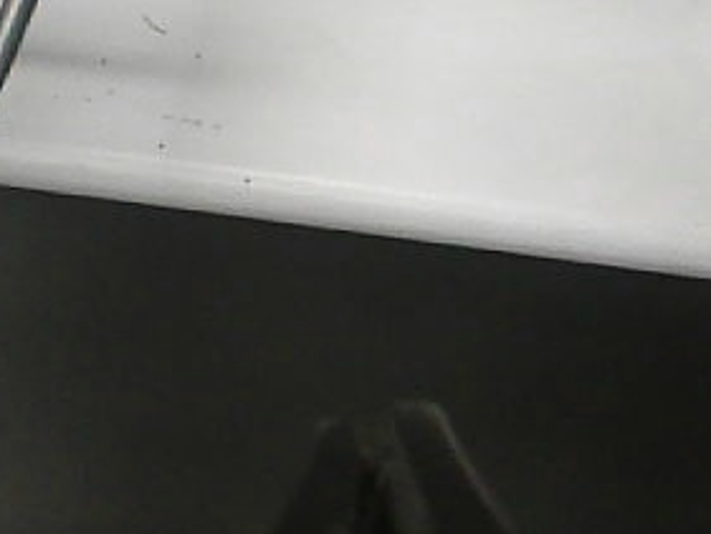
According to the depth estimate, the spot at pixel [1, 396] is 116.6 centimetres from the camera.
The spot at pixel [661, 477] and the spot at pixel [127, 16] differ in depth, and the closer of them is the spot at pixel [127, 16].
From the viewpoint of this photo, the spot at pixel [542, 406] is 111.3 centimetres away.
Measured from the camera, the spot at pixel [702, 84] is 42.0 centimetres away.
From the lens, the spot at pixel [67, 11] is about 43.9 centimetres away.
